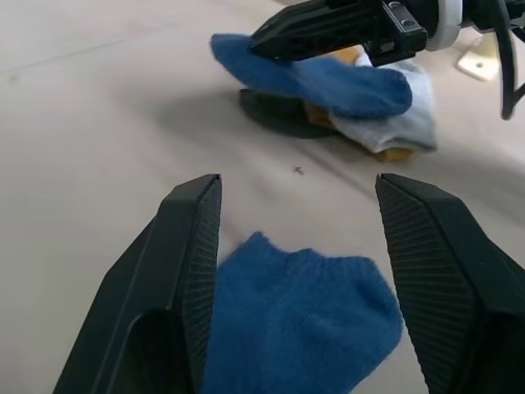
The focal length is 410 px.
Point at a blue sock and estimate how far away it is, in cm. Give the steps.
Location: (349, 90)
Edge pixels: (216, 58), (411, 102)
Span in pixels = sqrt((411 - 216)**2 + (102 - 58)**2) = 200 px
Physical span ~ 14.7 cm
Distance from the camera = focal length * physical span / span in pixels = 410 * 14.7 / 200 = 30.1 cm
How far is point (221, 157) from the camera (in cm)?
26.9
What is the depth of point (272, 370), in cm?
16.5
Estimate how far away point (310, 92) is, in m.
0.281
